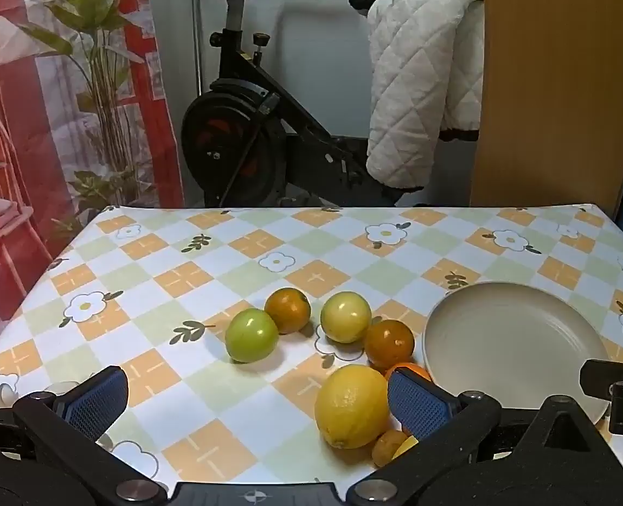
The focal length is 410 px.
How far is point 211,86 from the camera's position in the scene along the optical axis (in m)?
1.300

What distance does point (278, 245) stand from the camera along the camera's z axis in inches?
20.64

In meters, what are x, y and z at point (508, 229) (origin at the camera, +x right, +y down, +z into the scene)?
(0.293, -0.038, 0.552)

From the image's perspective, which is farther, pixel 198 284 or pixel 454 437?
pixel 198 284

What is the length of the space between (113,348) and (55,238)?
70.1 cm

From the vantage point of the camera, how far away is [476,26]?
0.758 metres

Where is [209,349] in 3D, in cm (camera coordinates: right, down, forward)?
(-9.7, 9.2, 37.2)

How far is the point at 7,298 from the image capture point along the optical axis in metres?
0.785

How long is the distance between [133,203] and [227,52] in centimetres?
58.9

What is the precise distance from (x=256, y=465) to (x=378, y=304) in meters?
0.215

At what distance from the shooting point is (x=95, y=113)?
0.902m

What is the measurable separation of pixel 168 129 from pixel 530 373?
44.96 inches

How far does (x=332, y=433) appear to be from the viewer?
0.841 feet

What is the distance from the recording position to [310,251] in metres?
0.512

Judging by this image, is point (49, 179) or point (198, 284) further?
point (49, 179)

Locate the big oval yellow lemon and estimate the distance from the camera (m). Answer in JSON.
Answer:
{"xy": [351, 406], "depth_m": 0.261}

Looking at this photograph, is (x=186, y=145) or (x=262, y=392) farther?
(x=186, y=145)

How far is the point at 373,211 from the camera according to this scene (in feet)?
1.968
